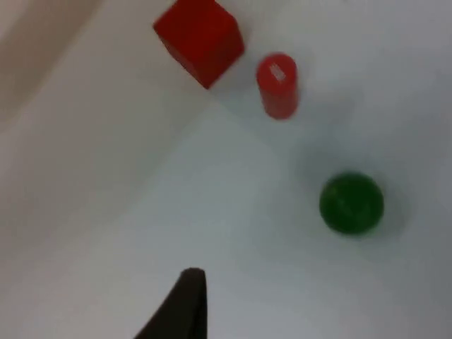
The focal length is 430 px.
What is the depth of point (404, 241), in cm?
32.5
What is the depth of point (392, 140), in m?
0.34
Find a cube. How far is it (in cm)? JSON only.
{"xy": [198, 40], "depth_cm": 32.2}
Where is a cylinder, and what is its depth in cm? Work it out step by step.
Pixel: (277, 85)
Edge pixels: (259, 88), (297, 85)
Size in pixels = sqrt((297 - 259)^2 + (88 - 85)^2) = 38 px
True size: about 2.7 cm
Depth = focal length * true size / size in pixels = 430 * 2.7 / 38 = 30.6 cm
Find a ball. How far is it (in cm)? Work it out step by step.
Pixel: (350, 203)
Edge pixels: (319, 203), (383, 203)
Size in pixels = 383 - 319 = 64 px
True size: about 4.4 cm
Depth = focal length * true size / size in pixels = 430 * 4.4 / 64 = 29.6 cm
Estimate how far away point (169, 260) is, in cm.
34.5
